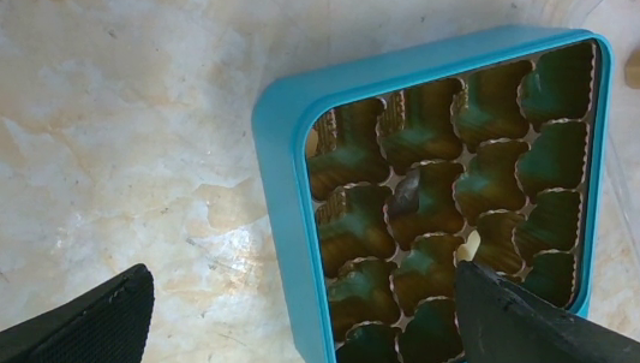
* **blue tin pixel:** (285,160)
